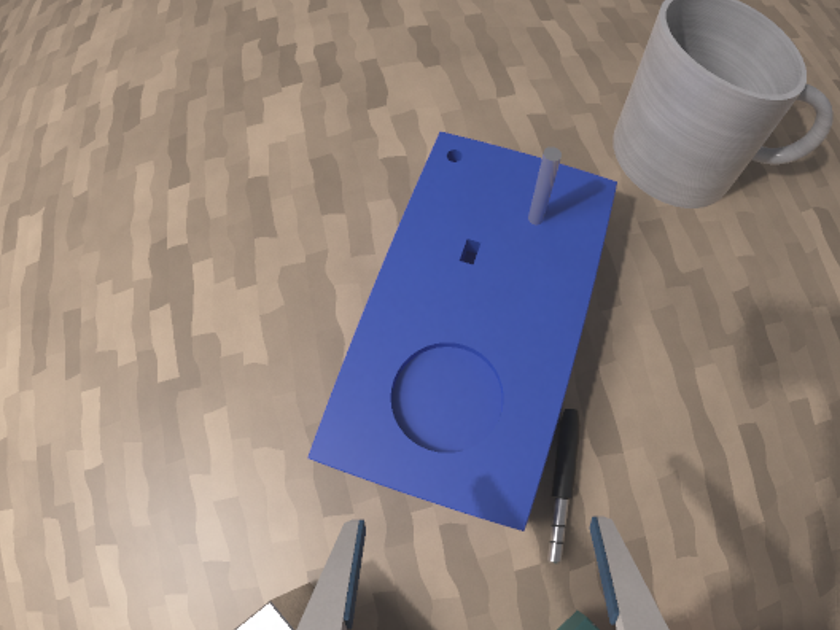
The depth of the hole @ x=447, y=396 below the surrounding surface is 0.6 cm.
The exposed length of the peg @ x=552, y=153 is 4.9 cm.
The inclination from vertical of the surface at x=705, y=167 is 0°.
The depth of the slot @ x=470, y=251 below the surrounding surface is 1.2 cm.
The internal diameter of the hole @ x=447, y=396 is 4.6 cm.
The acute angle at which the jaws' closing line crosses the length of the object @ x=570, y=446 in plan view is 82°.
